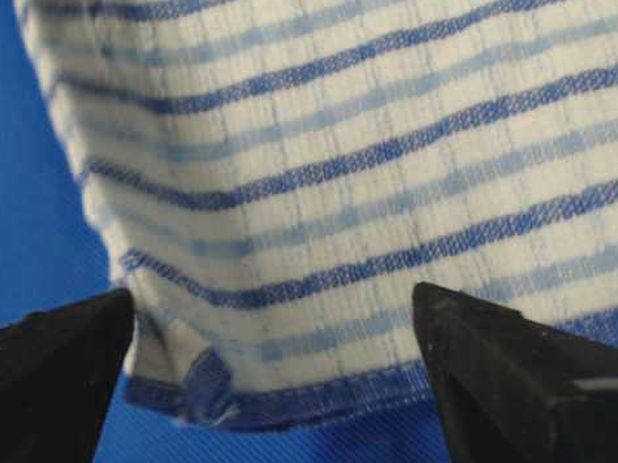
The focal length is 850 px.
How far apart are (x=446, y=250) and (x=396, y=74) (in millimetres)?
44

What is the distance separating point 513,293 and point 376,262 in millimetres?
31

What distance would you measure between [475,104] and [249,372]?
0.08 metres

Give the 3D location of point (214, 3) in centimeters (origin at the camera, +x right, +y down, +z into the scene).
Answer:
(-2.4, -5.7, 21.2)

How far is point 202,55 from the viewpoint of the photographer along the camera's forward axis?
8.28 inches

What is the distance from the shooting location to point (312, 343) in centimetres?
19.1

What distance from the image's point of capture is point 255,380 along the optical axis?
19.0cm

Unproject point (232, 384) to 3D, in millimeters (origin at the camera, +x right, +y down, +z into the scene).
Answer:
(-17, 34, 188)

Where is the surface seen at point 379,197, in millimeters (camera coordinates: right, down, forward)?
(16, -8, 197)

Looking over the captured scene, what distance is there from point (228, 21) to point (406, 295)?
81mm

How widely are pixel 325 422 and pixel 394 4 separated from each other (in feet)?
0.33

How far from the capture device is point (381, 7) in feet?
0.68

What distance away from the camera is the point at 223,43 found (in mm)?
210

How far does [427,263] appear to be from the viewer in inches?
7.55

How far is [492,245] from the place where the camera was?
18.9cm

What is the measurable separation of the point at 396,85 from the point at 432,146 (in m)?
0.02

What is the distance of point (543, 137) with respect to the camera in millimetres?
191

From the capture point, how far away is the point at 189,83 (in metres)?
0.21
